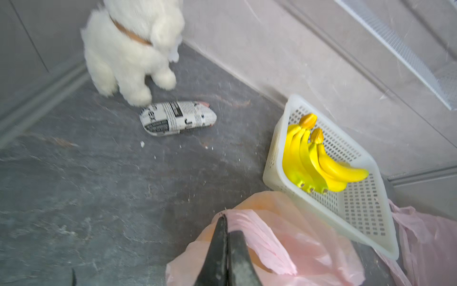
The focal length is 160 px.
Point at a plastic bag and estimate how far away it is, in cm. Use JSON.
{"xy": [416, 228], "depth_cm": 54.7}
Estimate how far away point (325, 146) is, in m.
0.506
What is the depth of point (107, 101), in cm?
31.2
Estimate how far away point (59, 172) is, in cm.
23.9
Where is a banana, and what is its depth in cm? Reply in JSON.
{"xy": [346, 174], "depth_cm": 40.9}
